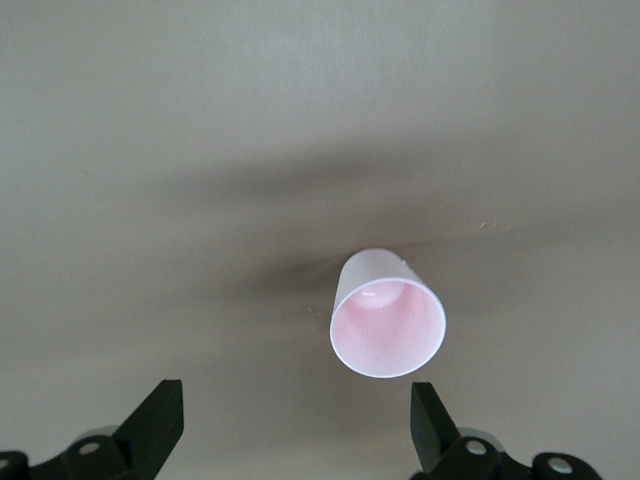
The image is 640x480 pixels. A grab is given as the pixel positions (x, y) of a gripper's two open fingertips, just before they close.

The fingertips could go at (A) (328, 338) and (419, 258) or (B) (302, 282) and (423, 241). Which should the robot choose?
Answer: A

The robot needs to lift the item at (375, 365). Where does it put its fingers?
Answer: [[322, 326], [441, 290]]

